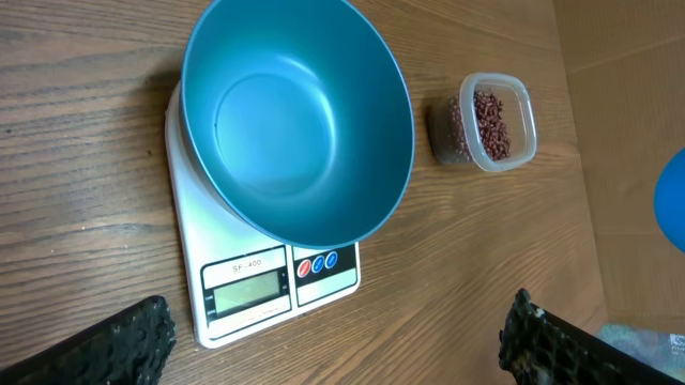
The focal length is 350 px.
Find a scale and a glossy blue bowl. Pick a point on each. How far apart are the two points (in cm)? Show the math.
Scale: at (262, 281), depth ≈ 26.7 cm
Glossy blue bowl: at (295, 105), depth ≈ 27.4 cm
Difference in the image plane ≈ 13.9 cm
Depth difference = 27.4 − 26.7 = 0.7 cm
Distance = √(difference in the image plane² + depth difference²) = √(13.9² + 0.7²) = 13.9 cm
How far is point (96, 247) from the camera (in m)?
0.218
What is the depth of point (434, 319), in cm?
41.9
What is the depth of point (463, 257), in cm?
47.0
